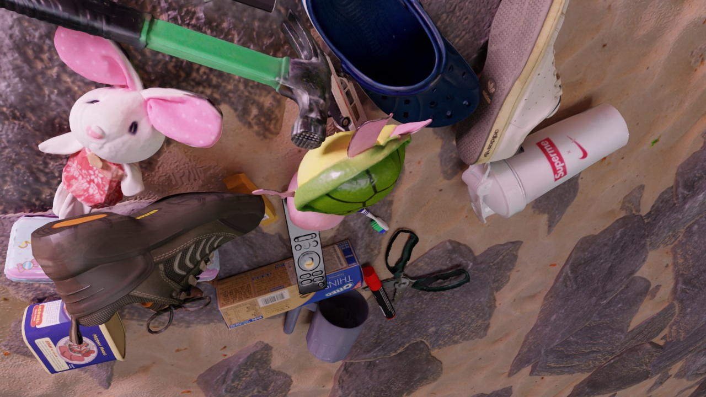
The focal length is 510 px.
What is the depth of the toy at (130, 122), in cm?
47.8
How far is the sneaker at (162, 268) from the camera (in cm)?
50.9
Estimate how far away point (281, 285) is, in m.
0.706
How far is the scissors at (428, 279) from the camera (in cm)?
84.3
